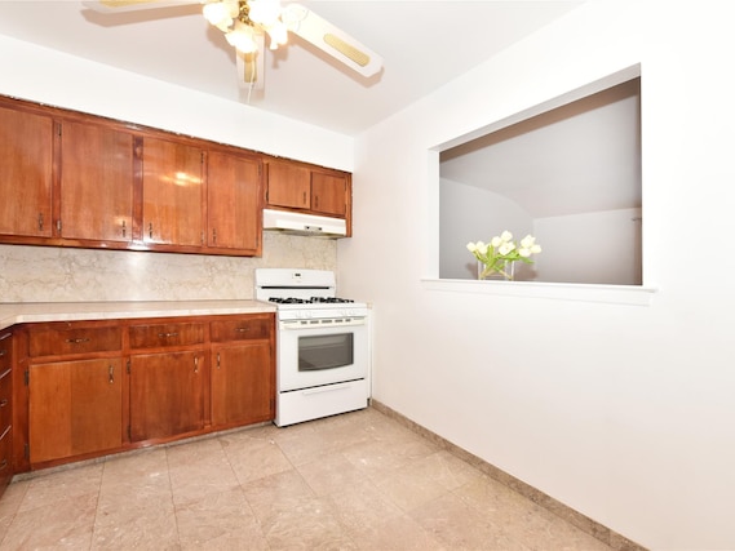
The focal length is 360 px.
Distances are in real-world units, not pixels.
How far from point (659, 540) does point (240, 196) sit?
3294 millimetres

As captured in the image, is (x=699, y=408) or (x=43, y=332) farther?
(x=43, y=332)

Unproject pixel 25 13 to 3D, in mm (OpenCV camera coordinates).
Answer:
(-1924, -1474, 2010)

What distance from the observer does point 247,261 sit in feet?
11.3

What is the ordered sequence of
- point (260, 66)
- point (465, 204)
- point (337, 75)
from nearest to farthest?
1. point (260, 66)
2. point (337, 75)
3. point (465, 204)

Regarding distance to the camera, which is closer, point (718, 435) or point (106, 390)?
point (718, 435)

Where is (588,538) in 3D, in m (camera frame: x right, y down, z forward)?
(1.04, 1.25, 1.72)

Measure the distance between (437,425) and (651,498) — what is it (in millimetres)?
1309

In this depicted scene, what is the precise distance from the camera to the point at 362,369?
3.27 m

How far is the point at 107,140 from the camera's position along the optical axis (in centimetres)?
252

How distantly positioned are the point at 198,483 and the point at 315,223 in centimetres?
221

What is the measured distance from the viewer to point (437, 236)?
2.81 m

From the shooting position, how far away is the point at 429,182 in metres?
2.77

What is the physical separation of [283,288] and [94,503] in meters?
2.06

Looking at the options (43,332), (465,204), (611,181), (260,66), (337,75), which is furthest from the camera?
(465,204)

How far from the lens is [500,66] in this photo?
7.29ft

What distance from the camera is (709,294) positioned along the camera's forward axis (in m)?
1.41

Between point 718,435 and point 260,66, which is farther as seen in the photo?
point 260,66

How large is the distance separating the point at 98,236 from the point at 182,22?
4.94ft

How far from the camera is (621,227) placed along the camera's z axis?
3.31m

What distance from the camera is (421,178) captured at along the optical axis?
2.82 meters

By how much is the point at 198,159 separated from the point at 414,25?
188cm

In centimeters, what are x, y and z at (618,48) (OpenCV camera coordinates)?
(116, -106, 169)
